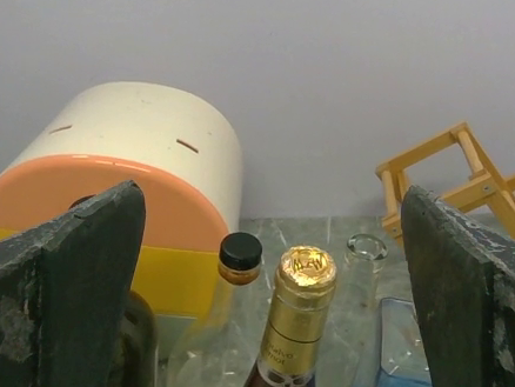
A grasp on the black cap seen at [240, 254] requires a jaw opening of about 27 mm.
